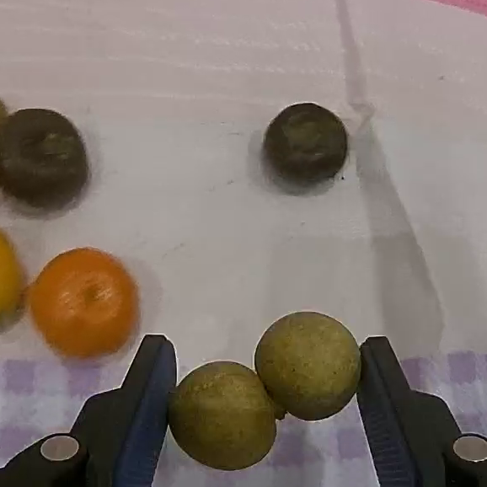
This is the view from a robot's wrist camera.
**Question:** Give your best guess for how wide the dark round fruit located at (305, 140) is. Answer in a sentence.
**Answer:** The true width of the dark round fruit located at (305, 140) is 3.7 cm.

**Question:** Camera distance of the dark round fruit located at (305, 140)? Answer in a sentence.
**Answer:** Looking through the camera, the dark round fruit located at (305, 140) is about 21.9 cm away.

